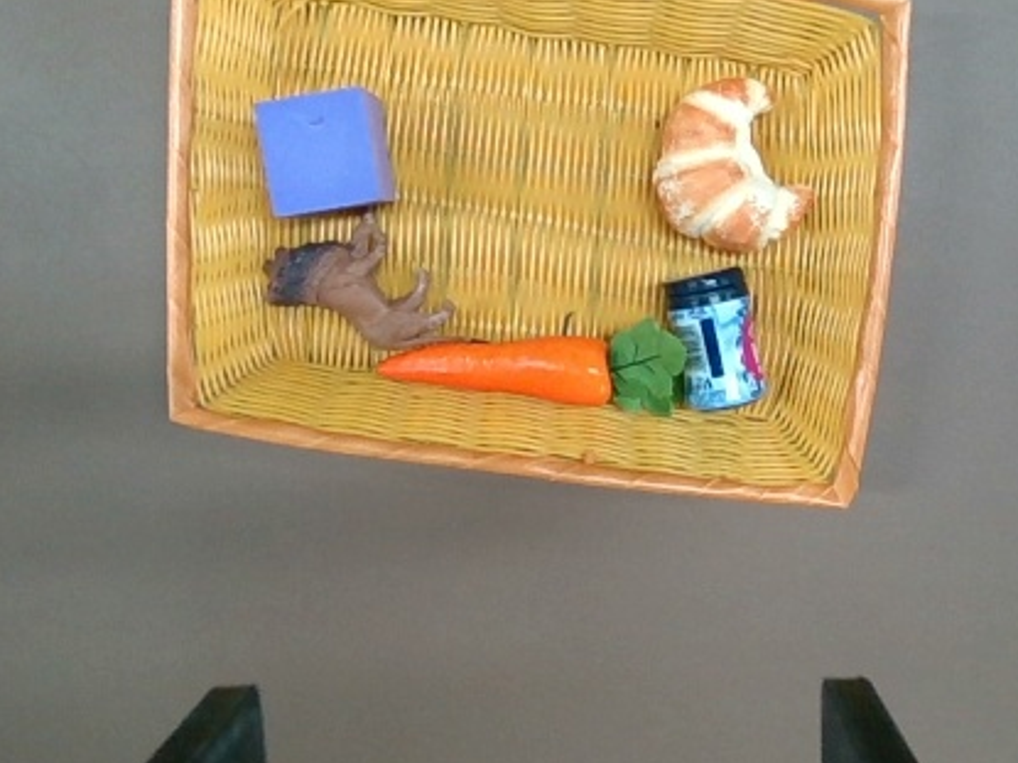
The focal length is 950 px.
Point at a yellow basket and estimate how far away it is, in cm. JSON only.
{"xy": [531, 65], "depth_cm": 55.6}
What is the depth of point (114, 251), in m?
0.58
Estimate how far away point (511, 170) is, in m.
0.56
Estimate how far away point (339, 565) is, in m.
0.60
